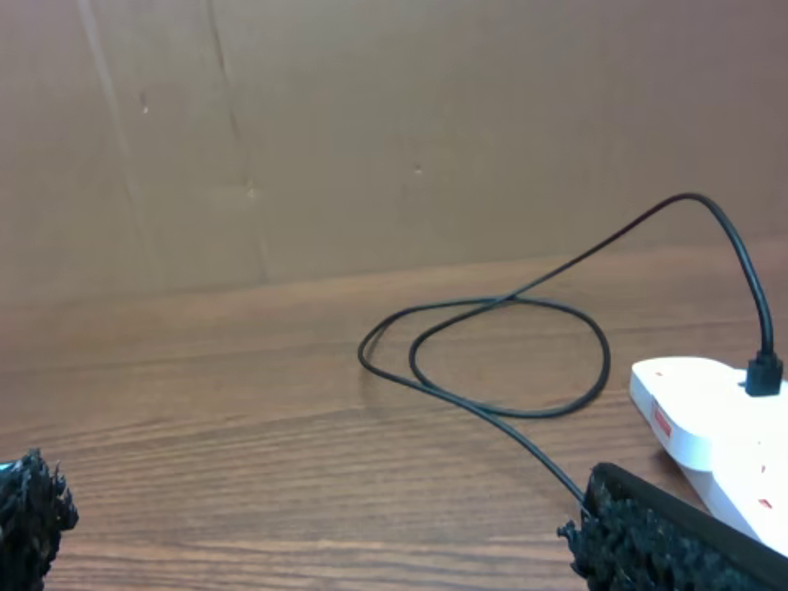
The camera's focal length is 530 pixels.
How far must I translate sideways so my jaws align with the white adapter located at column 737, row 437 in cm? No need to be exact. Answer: right by 21 cm
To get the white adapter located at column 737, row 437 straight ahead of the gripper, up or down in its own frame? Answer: down
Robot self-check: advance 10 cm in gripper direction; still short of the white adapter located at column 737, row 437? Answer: yep
